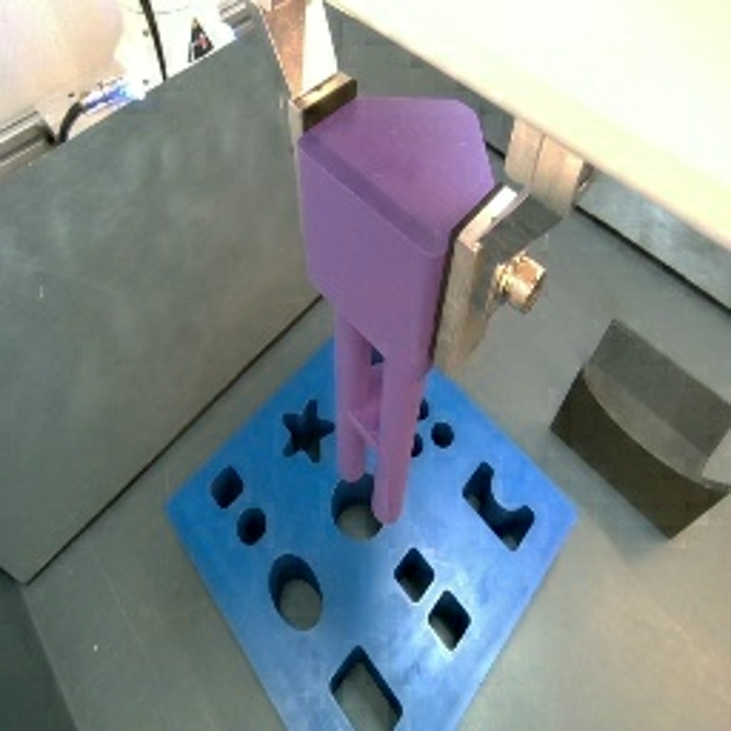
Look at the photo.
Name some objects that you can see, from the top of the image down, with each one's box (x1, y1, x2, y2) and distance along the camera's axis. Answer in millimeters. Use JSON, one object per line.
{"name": "dark gray curved block", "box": [551, 323, 731, 537], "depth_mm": 408}
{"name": "blue board with holes", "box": [168, 346, 574, 731], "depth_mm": 303}

